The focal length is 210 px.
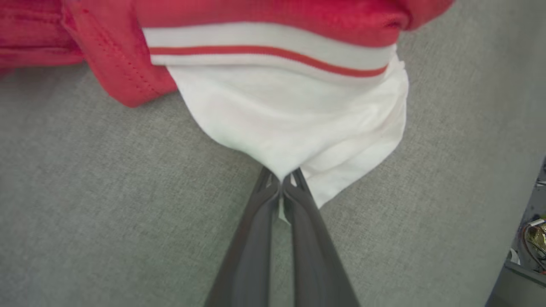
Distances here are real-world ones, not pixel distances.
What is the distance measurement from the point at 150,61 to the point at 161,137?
4.1 cm

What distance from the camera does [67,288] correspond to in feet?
0.347

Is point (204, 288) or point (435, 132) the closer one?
point (204, 288)

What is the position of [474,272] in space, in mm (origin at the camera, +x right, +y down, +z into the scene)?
(148, 92, 144)

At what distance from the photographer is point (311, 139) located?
0.104 metres

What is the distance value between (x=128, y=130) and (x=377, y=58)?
5.19 inches

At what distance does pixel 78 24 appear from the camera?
8.3 centimetres

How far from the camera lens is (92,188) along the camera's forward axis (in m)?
0.111

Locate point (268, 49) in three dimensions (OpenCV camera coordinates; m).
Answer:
(-0.001, -0.043, 0.091)

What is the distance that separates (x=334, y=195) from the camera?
0.117m

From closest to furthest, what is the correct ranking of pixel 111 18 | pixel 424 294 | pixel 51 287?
pixel 111 18 → pixel 51 287 → pixel 424 294

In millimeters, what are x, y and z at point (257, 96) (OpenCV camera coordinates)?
(-8, -26, 105)

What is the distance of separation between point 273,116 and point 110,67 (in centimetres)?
7.9

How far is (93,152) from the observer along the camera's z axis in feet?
0.370

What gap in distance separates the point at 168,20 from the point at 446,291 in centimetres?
23.2

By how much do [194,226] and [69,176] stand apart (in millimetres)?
75

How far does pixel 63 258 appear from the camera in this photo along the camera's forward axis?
0.350 feet

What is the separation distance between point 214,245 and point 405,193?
0.398 feet

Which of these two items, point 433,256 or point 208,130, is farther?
point 433,256

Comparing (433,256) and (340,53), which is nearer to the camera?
(340,53)

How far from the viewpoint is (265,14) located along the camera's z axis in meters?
0.081

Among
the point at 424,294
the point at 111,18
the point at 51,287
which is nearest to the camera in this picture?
the point at 111,18

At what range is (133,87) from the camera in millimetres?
99
